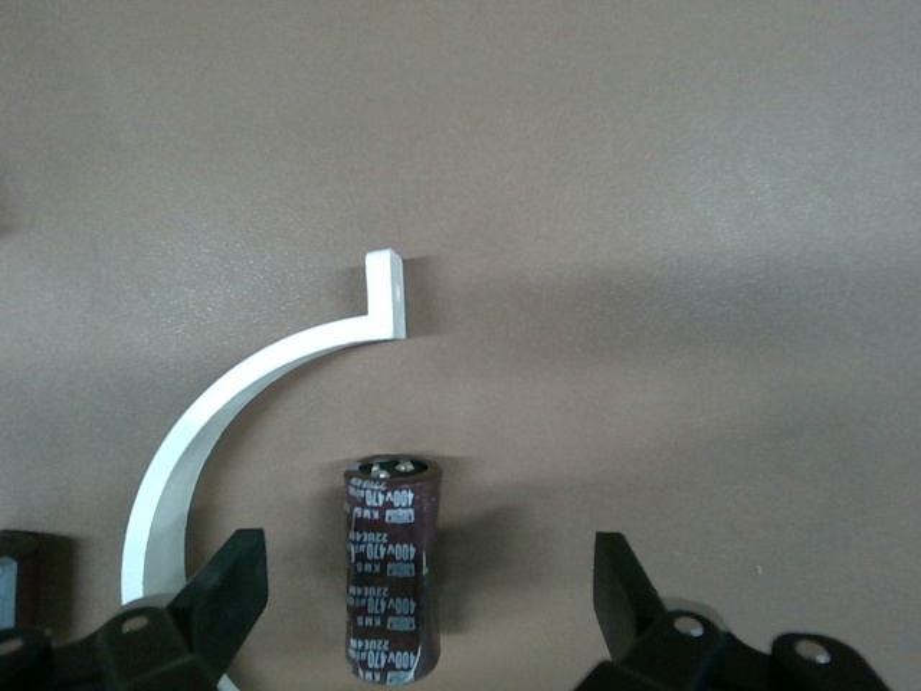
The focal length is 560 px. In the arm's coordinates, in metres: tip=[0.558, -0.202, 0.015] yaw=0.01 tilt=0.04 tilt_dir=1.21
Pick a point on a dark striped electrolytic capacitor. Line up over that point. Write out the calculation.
Dark striped electrolytic capacitor: pixel (392, 490)
Going straight down, the gripper lands at: (430, 562)
Error right in the picture ≈ -0.011 m
Error up in the picture ≈ 0.023 m
Picture right, in the arm's axes = (cos(yaw), sin(yaw)) = (cos(0.01), sin(0.01)) = (1.000, 0.010)
Picture up, in the arm's axes = (-sin(yaw), cos(yaw)) = (-0.010, 1.000)
Move = error right × picture right + error up × picture up = -0.011 × (1.000, 0.010) + 0.023 × (-0.010, 1.000) = (-0.011, 0.023) m
Target = tip + move = (0.558, -0.202) + (-0.011, 0.023) = (0.547, -0.179) m
Distance to move = √((-0.011)² + 0.023²) = 0.025 m
Lined up before the move (within 0.02 m)? 0.025 ≥ 0.02, so no
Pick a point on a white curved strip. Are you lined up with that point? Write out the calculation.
White curved strip: pixel (154, 539)
Going straight down, the gripper lands at: (430, 562)
Error right in the picture ≈ -0.082 m
Error up in the picture ≈ 0.008 m
Picture right, in the arm's axes = (cos(yaw), sin(yaw)) = (cos(0.01), sin(0.01)) = (1.000, 0.010)
Picture up, in the arm's axes = (-sin(yaw), cos(yaw)) = (-0.010, 1.000)
Move = error right × picture right + error up × picture up = -0.082 × (1.000, 0.010) + 0.008 × (-0.010, 1.000) = (-0.082, 0.007) m
Target = tip + move = (0.558, -0.202) + (-0.082, 0.007) = (0.476, -0.195) m
Distance to move = √((-0.082)² + 0.007²) = 0.082 m
Lined up (within 0.02 m)? 0.082 ≥ 0.02, so no
